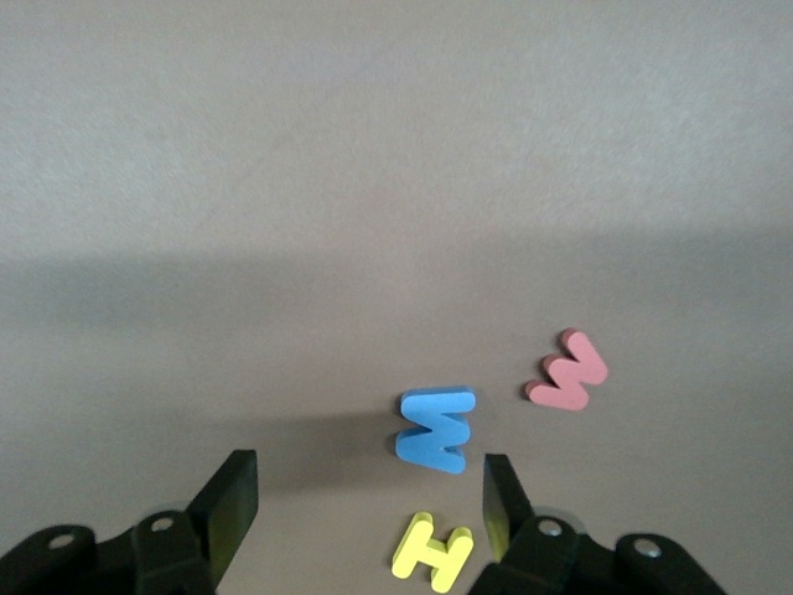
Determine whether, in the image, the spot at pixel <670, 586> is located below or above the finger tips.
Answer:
The spot at pixel <670, 586> appears below the finger tips in the image.
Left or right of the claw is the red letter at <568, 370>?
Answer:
Right.
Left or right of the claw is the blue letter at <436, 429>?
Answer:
Right.
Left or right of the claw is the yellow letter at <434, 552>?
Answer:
Right.
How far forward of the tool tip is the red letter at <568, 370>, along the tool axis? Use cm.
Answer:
I'd say 4.2 centimeters.
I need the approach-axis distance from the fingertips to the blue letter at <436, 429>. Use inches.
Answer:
That'd be 1.7 inches.
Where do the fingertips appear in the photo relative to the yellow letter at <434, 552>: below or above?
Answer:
The fingertips appear above the yellow letter at <434, 552> in the photo.
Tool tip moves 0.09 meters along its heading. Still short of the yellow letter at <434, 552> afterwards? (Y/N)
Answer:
N
